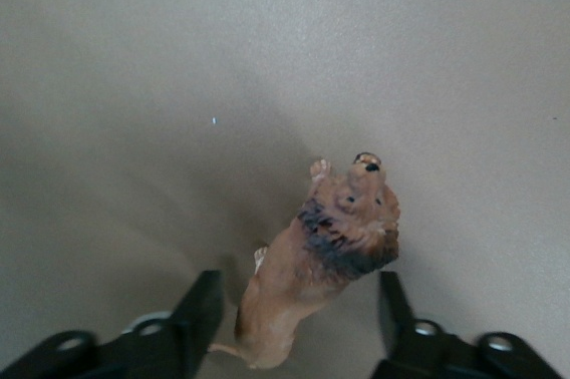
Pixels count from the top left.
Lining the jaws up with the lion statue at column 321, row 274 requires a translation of 1.0 centimeters right and 2.2 centimeters up.
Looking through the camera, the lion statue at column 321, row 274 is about 12.9 centimeters away.
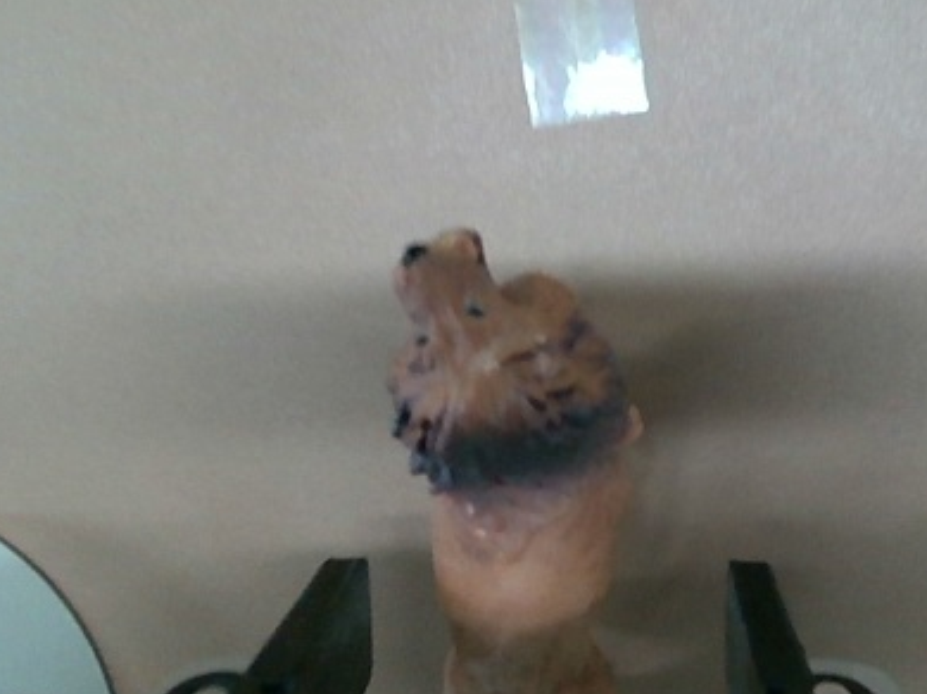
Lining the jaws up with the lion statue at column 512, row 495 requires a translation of 0.2 centimeters left and 3.3 centimeters up.
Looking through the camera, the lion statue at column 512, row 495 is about 12.6 centimeters away.
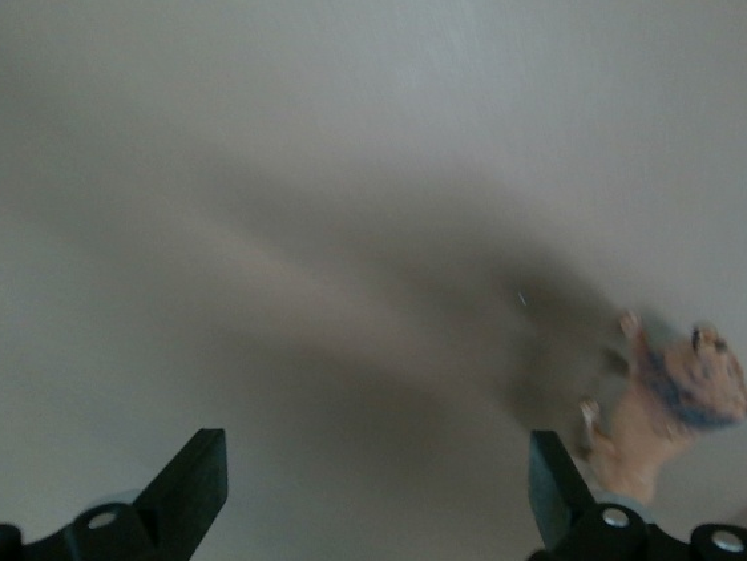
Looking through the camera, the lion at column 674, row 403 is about 20.3 centimeters away.
